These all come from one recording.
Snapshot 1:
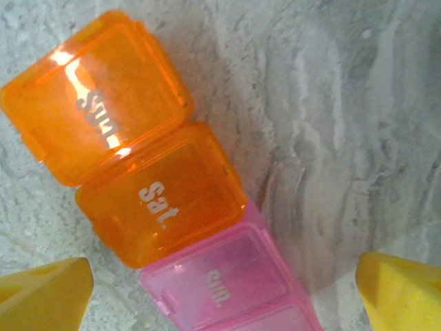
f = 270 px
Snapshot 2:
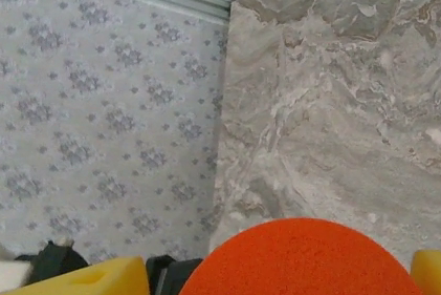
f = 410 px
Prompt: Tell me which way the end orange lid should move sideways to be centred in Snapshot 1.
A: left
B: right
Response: B

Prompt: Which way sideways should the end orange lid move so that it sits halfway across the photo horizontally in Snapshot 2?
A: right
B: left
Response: B

